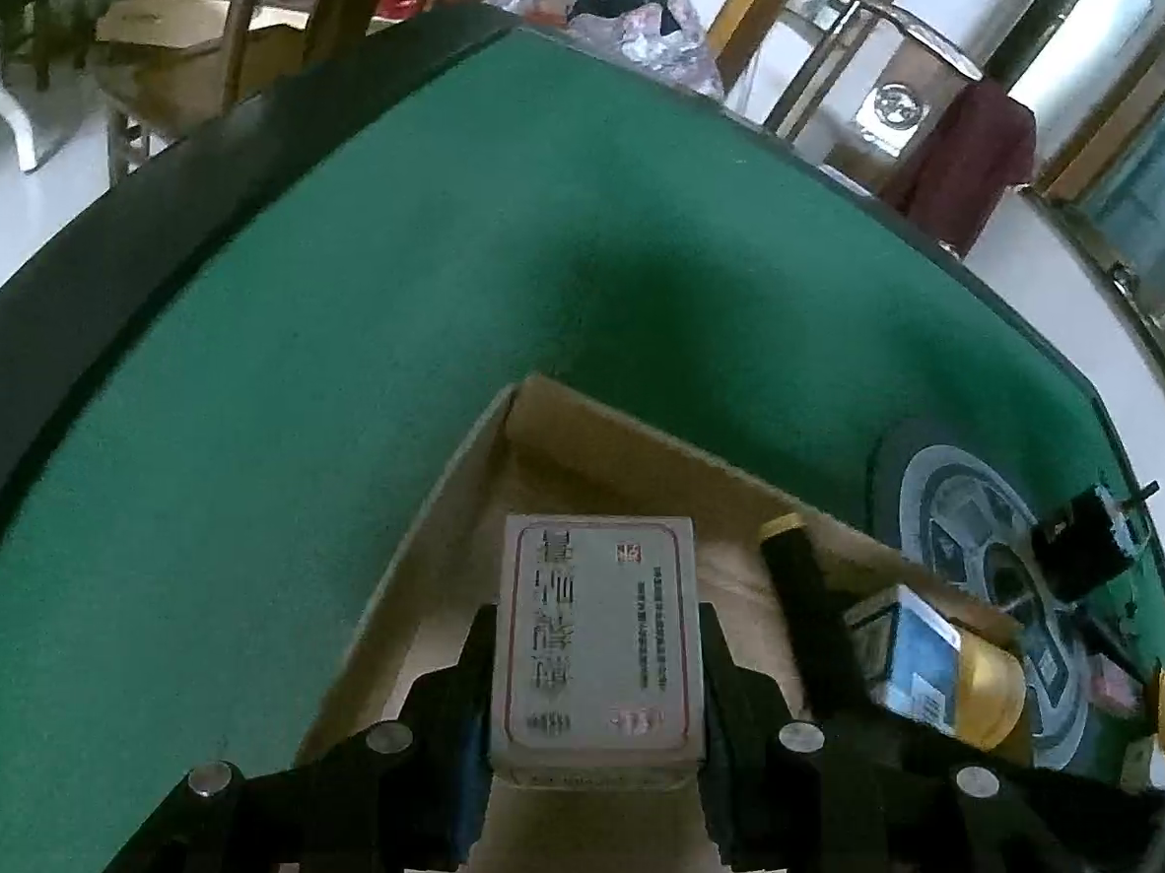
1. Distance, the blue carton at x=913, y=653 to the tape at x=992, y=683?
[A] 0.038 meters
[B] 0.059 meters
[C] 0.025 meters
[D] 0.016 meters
A
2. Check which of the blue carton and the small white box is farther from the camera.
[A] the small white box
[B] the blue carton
B
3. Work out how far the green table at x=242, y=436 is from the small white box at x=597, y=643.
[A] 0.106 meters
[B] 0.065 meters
A
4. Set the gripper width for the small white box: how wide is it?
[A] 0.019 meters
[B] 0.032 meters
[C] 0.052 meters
B
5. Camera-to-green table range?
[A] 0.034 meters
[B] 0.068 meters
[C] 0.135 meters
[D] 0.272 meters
C
